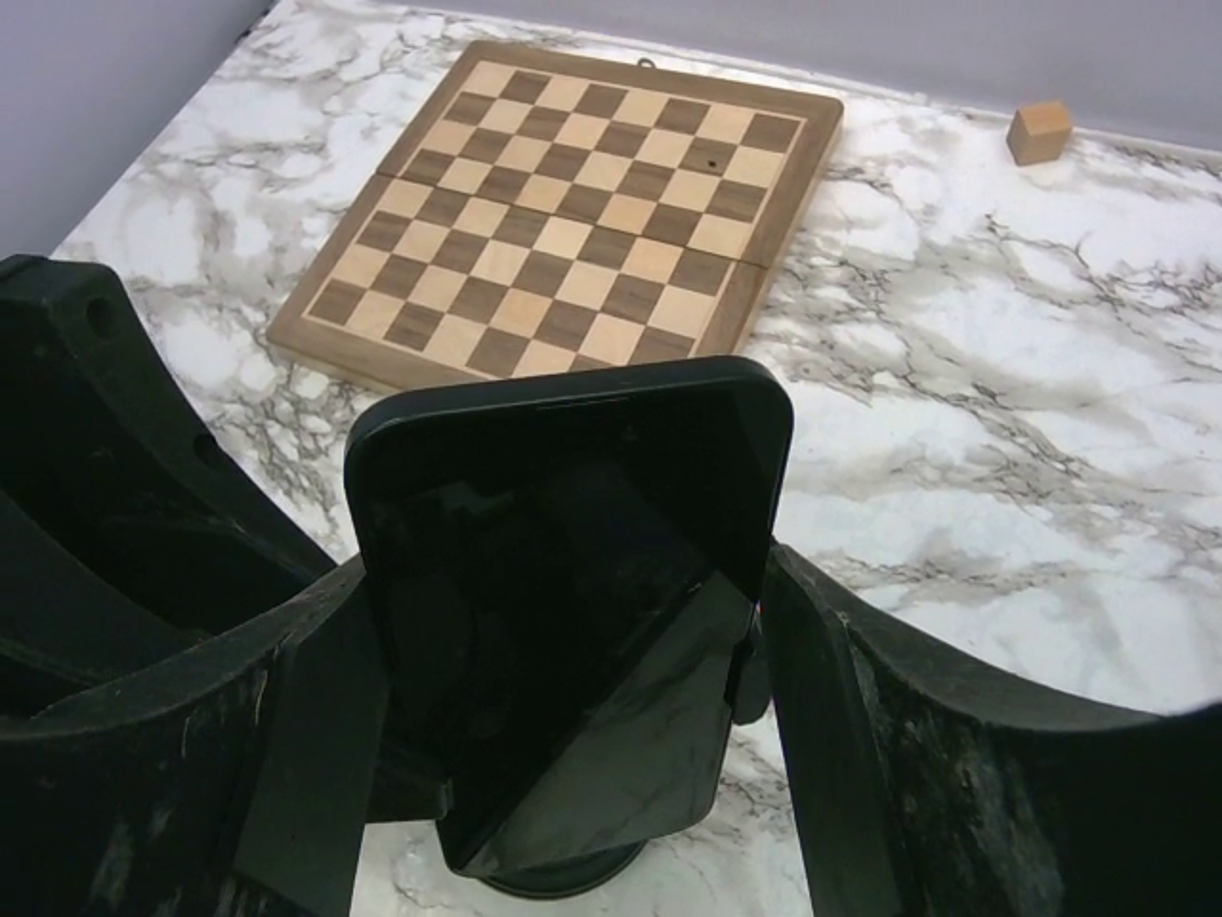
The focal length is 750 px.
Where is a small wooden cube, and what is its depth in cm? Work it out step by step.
Pixel: (1041, 128)
Edges: (1034, 106), (1045, 161)
Apparent size = sqrt((1045 - 1034)^2 + (161 - 106)^2) = 56 px
Real size ≈ 3.3 cm
Distance = focal length * real size / apparent size = 750 * 3.3 / 56 = 44.2 cm
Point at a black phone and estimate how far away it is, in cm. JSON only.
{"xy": [566, 530], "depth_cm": 12.7}
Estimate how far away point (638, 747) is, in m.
0.172
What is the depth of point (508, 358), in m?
0.440
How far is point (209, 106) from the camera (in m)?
0.636
